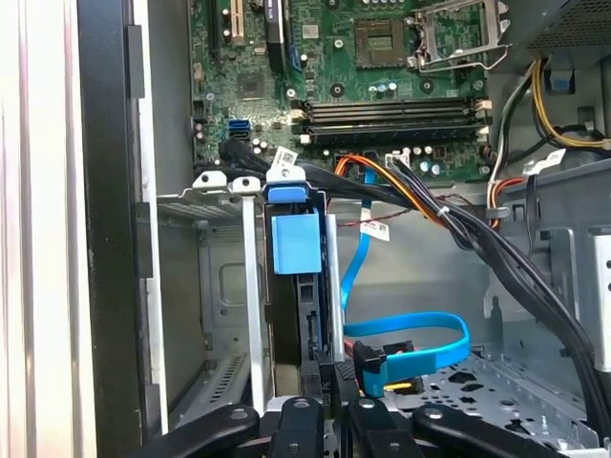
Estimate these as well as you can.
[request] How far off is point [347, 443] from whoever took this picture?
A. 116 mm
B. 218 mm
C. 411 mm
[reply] A.
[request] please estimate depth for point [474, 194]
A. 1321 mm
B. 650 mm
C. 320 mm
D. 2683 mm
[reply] C.
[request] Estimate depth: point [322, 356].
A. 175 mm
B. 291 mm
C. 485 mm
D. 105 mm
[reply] A.
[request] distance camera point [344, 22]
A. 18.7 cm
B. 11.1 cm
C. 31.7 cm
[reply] C.
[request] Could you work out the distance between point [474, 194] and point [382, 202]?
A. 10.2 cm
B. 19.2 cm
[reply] A.
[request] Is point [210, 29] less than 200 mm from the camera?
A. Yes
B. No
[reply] B.
